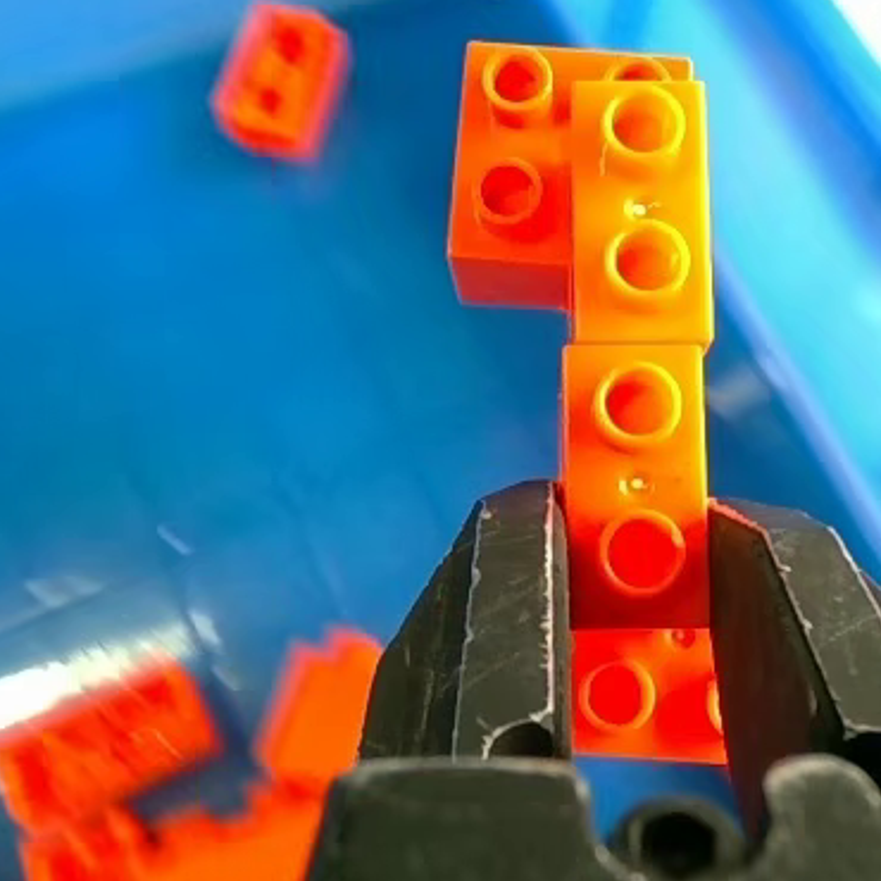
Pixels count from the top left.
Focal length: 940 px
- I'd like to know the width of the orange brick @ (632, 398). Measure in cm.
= 1.6
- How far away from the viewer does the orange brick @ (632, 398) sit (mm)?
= 110
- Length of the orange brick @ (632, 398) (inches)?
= 1.3
